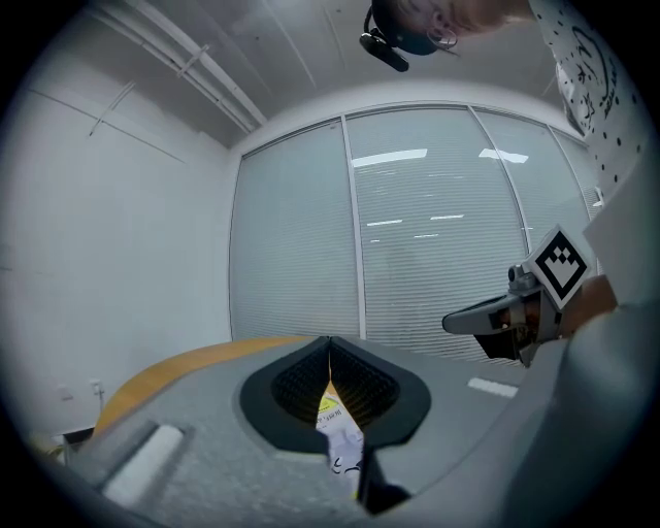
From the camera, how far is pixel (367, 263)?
878 millimeters

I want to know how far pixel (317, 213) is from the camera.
1022 millimeters

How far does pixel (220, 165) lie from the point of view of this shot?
1381 millimeters

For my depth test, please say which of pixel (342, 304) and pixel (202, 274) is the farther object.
Pixel (202, 274)

